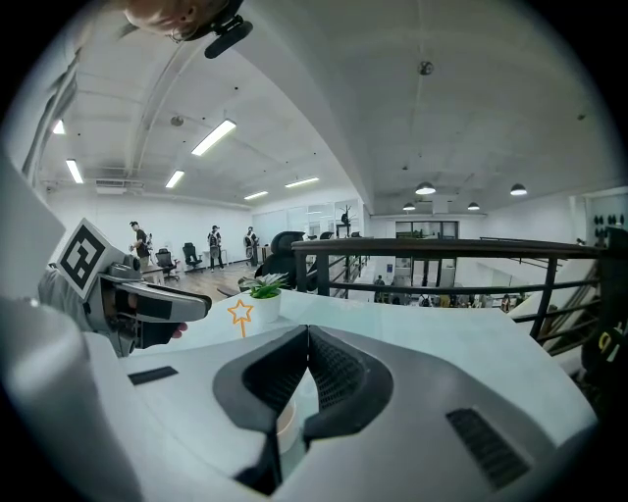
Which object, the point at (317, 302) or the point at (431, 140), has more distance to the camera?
point at (431, 140)
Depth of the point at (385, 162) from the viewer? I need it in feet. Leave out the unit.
12.1
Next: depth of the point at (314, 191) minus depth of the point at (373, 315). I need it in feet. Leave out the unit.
15.5
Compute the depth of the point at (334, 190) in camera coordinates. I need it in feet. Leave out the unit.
16.6
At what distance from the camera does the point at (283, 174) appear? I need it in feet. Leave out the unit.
16.0
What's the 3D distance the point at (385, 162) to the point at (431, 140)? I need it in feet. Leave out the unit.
4.7
